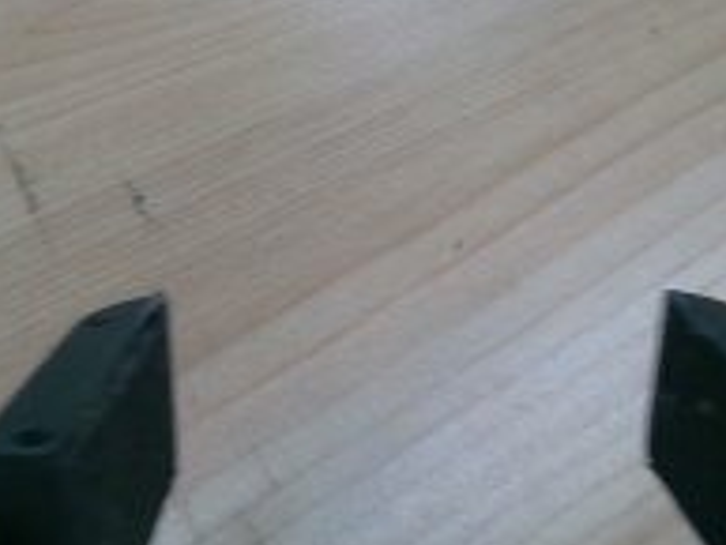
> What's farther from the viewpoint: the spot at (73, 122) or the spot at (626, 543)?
The spot at (73, 122) is the farther one.
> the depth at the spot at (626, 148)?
Approximately 188 mm.
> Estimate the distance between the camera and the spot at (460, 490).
It's 147 mm away.
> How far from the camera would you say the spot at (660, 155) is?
Roughly 187 mm.
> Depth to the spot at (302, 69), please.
Its depth is about 200 mm.
